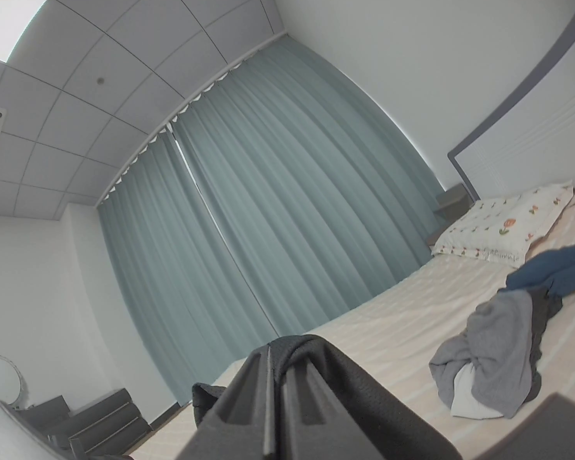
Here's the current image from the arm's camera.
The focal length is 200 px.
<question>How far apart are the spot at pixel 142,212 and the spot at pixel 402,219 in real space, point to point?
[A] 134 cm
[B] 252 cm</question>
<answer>B</answer>
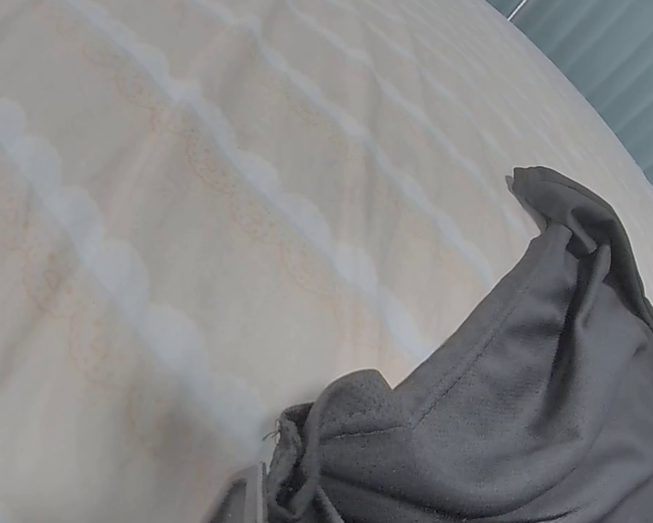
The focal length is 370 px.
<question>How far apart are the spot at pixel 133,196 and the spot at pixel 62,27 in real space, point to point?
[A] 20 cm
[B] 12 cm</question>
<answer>B</answer>
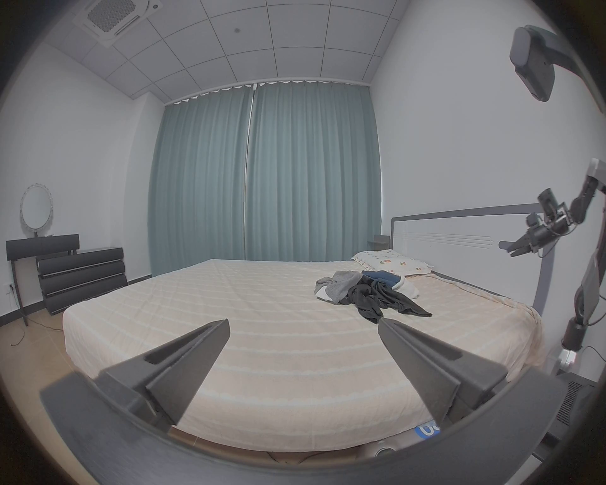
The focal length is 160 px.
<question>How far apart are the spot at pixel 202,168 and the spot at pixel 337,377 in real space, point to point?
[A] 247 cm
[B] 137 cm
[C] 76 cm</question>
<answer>A</answer>
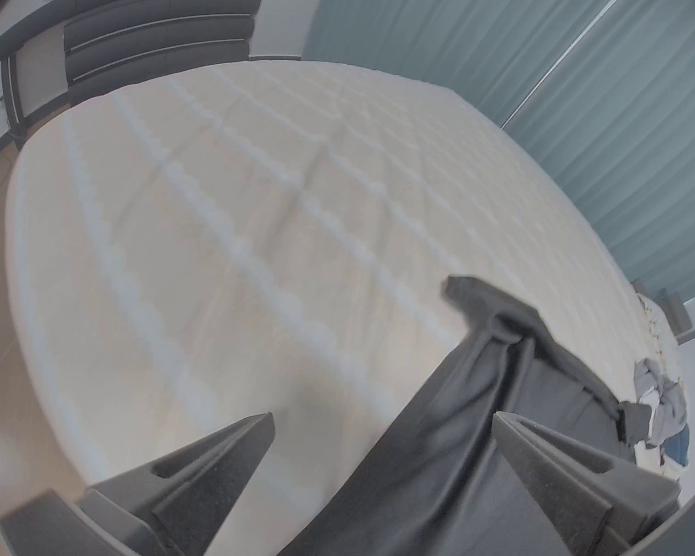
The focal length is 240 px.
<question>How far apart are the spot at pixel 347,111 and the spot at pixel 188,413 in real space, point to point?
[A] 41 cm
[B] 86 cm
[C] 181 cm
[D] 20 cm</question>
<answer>A</answer>
